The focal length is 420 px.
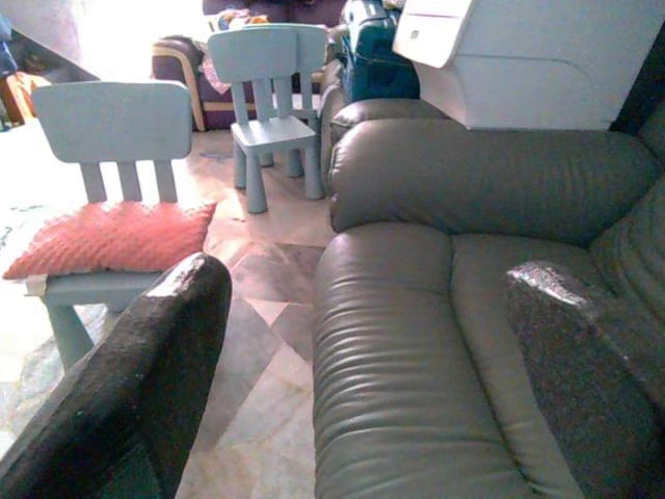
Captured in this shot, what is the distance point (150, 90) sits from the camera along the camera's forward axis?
1024mm

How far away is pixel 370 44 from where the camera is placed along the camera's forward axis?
109.9 cm

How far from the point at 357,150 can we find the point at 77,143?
727 millimetres

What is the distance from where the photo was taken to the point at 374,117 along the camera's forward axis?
0.966m

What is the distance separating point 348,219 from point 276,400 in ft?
1.669

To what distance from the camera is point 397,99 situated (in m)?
1.070

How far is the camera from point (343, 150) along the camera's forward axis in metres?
0.865

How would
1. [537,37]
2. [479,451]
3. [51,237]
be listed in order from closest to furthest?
[479,451]
[537,37]
[51,237]

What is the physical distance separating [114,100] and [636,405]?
118.7 cm

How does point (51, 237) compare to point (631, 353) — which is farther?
point (51, 237)

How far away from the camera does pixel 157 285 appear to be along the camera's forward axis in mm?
79

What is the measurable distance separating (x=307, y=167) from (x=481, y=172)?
3.589ft

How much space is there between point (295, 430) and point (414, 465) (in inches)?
22.72

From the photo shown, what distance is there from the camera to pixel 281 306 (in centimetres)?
132.4

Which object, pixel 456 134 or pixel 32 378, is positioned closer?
pixel 456 134

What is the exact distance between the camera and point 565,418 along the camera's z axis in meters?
0.079

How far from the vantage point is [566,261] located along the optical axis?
781 millimetres

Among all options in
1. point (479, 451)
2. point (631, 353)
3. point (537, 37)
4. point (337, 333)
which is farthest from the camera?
point (537, 37)

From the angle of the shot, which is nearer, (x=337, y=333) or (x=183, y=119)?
(x=337, y=333)

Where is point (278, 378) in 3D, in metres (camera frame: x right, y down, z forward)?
(-0.138, 0.339, 1.096)

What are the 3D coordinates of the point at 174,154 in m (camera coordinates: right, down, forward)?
(-0.408, -0.240, 1.091)

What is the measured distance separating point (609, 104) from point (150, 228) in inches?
40.60

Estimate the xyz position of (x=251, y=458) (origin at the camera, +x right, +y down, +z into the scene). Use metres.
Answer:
(-0.175, 0.459, 0.921)
